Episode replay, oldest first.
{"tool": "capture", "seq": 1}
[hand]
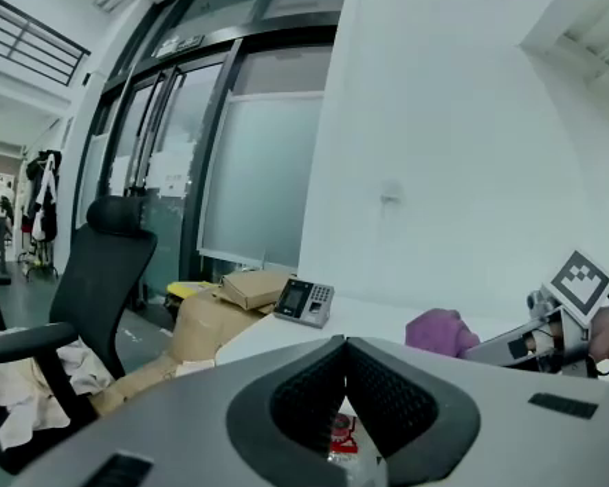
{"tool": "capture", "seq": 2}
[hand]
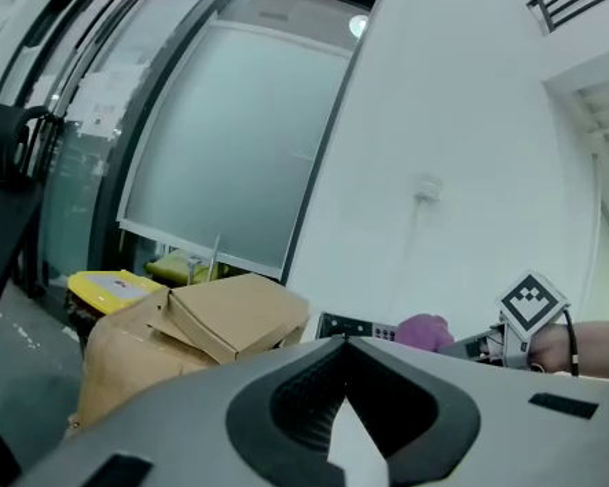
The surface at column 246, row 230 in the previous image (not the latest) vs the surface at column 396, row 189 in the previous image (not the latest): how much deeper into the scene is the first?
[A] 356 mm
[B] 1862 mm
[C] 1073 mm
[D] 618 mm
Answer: D
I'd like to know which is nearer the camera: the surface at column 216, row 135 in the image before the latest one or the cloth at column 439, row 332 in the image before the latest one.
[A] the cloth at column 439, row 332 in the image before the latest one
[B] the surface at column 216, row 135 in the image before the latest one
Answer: A
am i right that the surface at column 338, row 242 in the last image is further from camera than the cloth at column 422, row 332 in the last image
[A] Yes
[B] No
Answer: A
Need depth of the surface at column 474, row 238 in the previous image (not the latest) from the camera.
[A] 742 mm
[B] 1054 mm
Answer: A
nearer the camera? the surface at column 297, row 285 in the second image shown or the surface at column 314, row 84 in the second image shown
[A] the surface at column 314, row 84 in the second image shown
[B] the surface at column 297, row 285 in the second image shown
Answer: B
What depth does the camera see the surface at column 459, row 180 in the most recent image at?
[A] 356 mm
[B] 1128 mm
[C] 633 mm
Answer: C
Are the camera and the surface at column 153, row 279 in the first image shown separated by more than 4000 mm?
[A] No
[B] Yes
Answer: A
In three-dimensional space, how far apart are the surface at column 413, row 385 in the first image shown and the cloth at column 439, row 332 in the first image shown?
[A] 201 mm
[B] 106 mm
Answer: A
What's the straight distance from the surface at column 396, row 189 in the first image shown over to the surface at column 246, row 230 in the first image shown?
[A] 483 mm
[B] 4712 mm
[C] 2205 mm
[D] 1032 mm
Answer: D
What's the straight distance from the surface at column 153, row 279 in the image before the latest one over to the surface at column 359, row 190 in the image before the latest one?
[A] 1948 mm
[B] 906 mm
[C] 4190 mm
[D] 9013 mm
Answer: A
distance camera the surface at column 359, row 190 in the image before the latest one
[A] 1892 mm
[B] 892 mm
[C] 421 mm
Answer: B
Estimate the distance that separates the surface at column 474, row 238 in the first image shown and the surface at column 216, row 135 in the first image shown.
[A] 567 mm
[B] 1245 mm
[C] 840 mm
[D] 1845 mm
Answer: D
